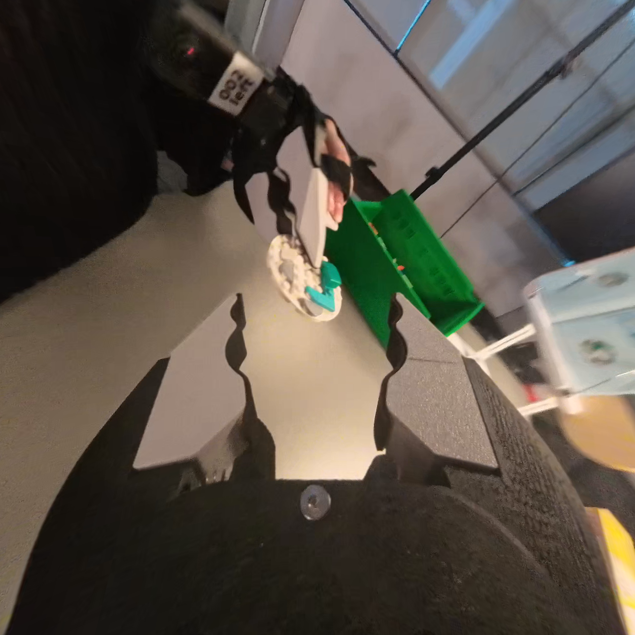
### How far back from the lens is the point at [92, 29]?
167 millimeters.

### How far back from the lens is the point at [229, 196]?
400 millimeters.

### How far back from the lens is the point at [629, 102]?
1734 millimeters.

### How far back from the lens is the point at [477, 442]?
64 millimeters.

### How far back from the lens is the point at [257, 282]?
356 millimeters.

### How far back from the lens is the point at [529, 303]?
454 millimeters.

